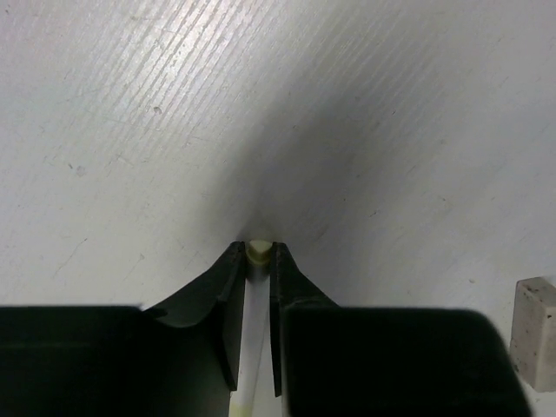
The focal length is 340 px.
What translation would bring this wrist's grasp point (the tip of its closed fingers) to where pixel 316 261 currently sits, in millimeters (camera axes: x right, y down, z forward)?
(26, 6, 4)

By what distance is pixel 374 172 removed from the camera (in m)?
0.14

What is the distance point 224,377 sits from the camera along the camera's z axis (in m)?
0.09

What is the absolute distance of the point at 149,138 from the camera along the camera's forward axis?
13.1cm

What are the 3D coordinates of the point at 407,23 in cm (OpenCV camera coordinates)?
(4.7, -6.6, 11.7)

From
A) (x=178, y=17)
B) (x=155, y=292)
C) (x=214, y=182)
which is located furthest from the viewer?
(x=155, y=292)

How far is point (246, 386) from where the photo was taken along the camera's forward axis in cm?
18.3

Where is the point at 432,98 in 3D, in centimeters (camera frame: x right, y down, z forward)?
(6.1, -4.3, 12.7)

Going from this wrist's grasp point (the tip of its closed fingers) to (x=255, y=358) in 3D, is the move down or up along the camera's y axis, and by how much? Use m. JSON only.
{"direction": "down", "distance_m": 0.059}

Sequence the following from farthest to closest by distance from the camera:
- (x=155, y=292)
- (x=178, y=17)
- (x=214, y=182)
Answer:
1. (x=155, y=292)
2. (x=214, y=182)
3. (x=178, y=17)

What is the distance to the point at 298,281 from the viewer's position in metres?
0.10

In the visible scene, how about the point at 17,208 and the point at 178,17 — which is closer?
the point at 178,17

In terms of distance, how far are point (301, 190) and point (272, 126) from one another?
0.03 metres

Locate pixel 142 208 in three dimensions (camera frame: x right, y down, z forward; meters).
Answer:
(-0.054, -0.002, 0.142)

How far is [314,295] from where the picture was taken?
87mm

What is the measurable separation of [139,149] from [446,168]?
123 mm

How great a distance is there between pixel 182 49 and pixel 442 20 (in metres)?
0.09

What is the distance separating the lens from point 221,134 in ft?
0.43

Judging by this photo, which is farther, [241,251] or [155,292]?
[155,292]

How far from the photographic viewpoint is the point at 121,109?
0.13 meters

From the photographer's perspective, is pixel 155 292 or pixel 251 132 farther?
pixel 155 292

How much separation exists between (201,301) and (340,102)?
88 millimetres

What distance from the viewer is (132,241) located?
0.15 metres

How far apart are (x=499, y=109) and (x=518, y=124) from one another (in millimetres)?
11

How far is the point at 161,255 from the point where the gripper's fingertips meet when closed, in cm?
4.4

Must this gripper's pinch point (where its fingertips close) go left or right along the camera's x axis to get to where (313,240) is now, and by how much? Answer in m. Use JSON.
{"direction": "right", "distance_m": 0.024}

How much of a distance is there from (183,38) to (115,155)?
0.05 metres
